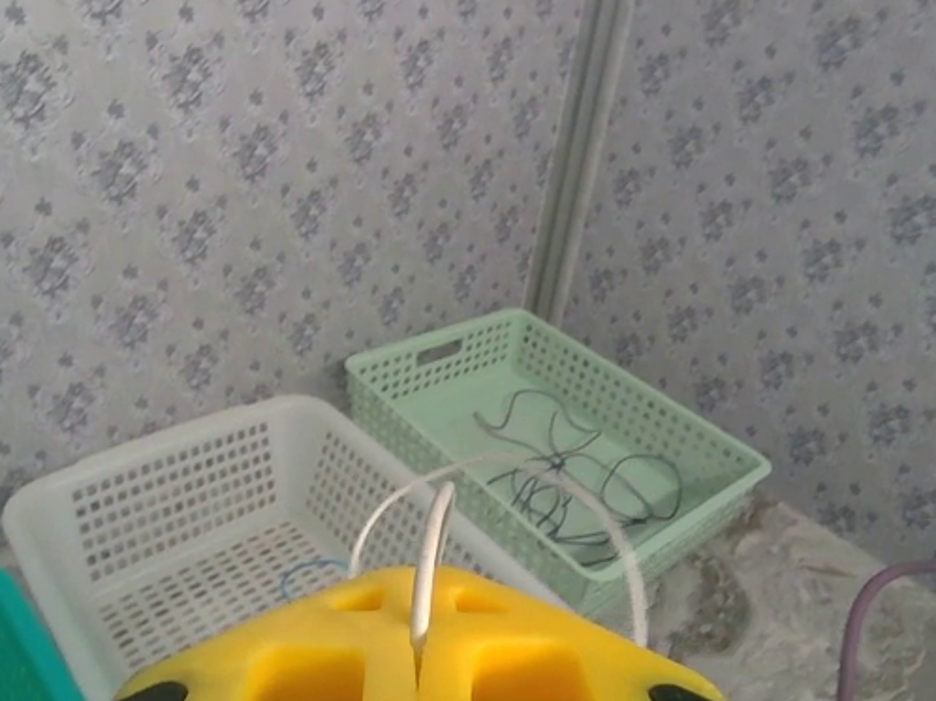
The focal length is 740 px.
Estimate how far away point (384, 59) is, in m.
0.668
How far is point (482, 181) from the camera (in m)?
0.829
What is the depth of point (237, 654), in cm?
6.8
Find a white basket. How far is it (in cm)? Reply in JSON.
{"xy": [155, 489], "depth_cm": 57.3}
